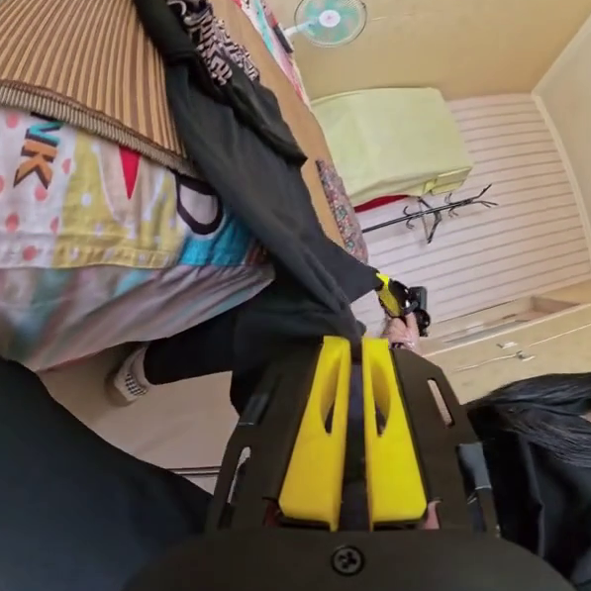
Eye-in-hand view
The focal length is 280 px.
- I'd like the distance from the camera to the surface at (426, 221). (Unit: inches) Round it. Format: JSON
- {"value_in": 93}
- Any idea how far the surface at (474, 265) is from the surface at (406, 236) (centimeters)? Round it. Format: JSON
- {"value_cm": 74}
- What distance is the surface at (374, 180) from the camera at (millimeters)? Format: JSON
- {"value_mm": 2169}
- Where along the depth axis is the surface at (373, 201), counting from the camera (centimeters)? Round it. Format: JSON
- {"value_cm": 250}
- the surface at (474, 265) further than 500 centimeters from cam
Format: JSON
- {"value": false}
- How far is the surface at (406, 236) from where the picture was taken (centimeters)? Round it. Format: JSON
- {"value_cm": 254}
